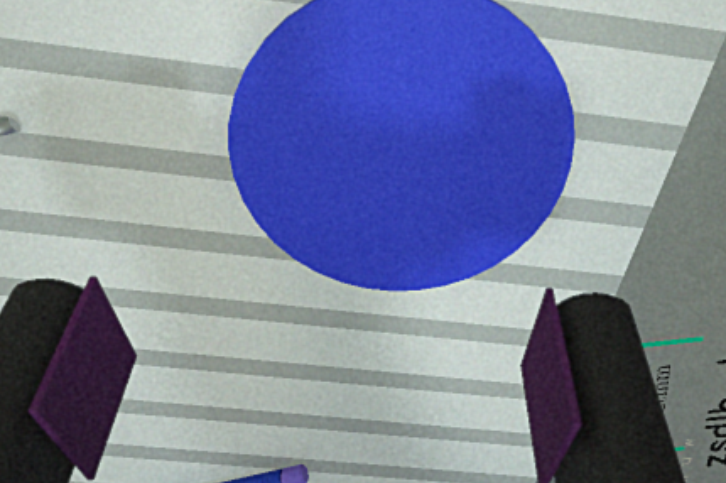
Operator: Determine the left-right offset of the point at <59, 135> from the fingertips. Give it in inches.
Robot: 3 in left
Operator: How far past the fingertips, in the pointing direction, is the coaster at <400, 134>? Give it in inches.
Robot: 3 in
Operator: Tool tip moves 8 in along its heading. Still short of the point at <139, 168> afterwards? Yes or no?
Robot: no
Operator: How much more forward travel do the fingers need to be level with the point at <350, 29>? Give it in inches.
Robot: 3 in
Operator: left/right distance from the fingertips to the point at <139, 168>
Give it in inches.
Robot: 3 in left
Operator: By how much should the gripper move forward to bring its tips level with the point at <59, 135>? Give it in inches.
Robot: 3 in
